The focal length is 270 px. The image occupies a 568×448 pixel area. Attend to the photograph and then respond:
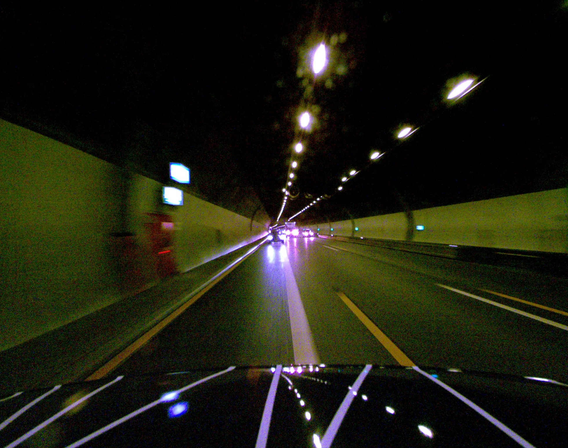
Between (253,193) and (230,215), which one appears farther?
(253,193)

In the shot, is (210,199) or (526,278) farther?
(210,199)

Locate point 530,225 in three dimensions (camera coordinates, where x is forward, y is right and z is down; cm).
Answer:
(1394, 1274, 11)

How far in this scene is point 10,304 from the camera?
351 cm

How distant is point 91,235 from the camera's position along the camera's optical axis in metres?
5.26

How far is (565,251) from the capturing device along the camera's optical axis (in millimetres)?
12161

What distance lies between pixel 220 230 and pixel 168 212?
7977 mm

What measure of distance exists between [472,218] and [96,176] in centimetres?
2074

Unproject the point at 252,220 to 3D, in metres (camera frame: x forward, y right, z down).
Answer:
(35.66, -4.31, -0.50)

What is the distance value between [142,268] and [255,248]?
1649 cm

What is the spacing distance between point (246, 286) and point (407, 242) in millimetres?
23095

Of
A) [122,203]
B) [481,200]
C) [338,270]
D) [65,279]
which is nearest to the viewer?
[65,279]

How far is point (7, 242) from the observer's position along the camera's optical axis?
3640mm

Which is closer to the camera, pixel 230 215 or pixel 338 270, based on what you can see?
pixel 338 270

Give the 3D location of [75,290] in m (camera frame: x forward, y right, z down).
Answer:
(4.63, -3.74, 1.19)

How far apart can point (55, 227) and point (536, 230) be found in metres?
19.0

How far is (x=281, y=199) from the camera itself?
50500mm

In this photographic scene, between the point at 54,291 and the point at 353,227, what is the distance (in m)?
45.2

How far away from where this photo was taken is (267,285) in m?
7.96

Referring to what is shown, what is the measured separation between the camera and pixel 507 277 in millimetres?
9262

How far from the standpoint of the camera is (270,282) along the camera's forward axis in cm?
835

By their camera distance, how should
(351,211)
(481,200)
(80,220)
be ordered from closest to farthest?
(80,220)
(481,200)
(351,211)

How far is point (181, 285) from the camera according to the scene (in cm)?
790
